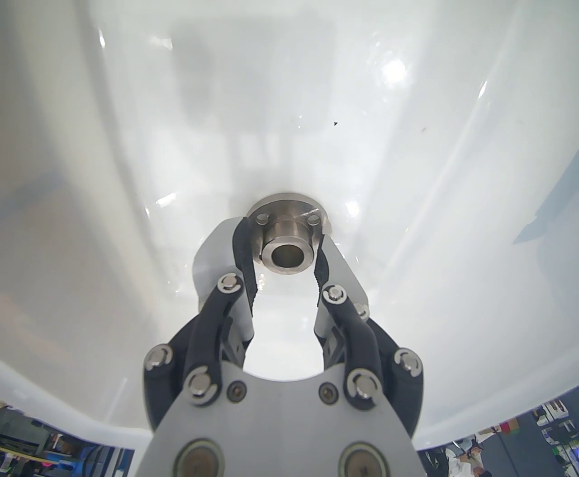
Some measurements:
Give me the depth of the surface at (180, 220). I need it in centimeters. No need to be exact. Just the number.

13

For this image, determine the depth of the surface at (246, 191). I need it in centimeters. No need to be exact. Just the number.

12

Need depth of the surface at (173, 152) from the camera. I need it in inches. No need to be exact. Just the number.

4

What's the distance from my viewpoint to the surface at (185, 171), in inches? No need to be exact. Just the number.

4

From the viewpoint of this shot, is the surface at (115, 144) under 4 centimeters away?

no

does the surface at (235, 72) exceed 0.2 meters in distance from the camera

no

